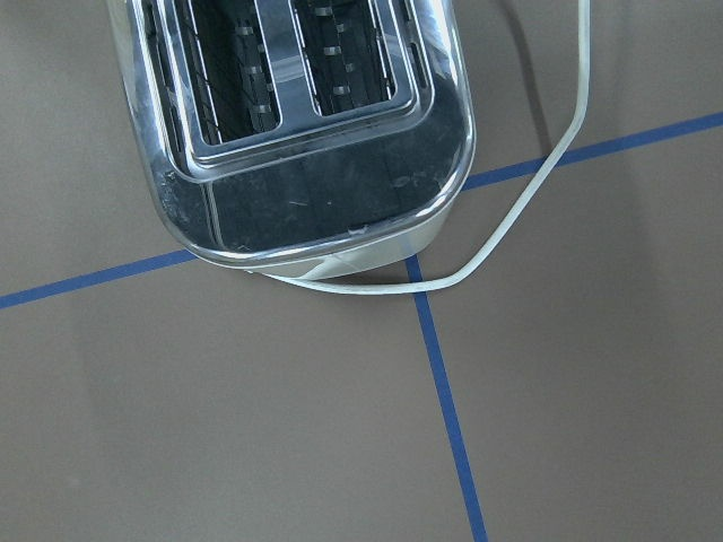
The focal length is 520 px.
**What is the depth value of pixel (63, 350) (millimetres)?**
435 mm

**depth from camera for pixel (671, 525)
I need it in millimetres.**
381 mm

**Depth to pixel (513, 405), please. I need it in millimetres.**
397 mm

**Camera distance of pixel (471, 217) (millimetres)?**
407 mm

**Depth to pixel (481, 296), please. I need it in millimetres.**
404 mm

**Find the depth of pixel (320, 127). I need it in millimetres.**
233 mm

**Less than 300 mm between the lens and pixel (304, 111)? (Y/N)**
Y

